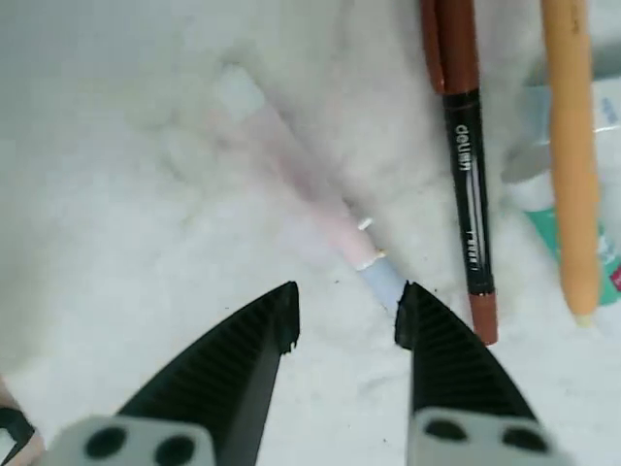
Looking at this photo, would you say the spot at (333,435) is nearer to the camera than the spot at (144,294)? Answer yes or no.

no

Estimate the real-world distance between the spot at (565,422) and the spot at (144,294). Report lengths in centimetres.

about 22 cm

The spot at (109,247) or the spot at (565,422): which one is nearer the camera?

the spot at (109,247)

